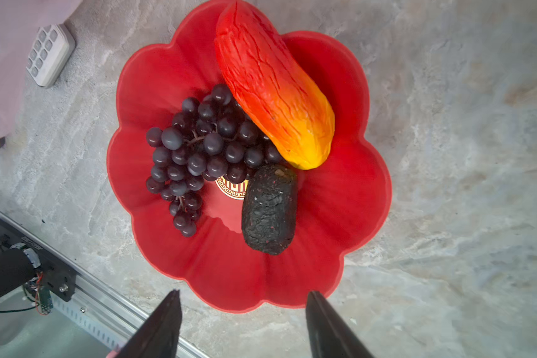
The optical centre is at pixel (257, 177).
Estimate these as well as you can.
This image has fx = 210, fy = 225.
I need the 3D location of the white keypad in the camera's coordinate frame (x right, y down, z forward). What is it in centimetres?
[-22.9, -14.3, 25.3]
Express the location of the red-yellow mango relative to the camera as a 3D vector in centimetres, with the axes being x right, y down, z forward.
[2.0, -5.9, 13.6]
